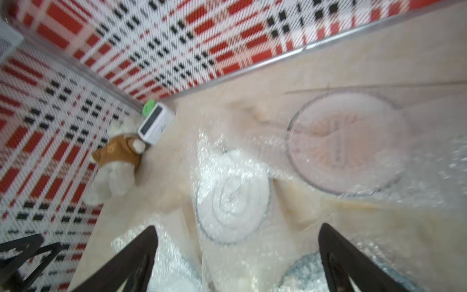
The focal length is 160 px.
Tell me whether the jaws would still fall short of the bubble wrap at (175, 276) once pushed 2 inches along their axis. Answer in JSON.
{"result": true}
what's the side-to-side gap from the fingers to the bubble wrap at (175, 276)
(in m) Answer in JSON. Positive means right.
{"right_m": -0.122}
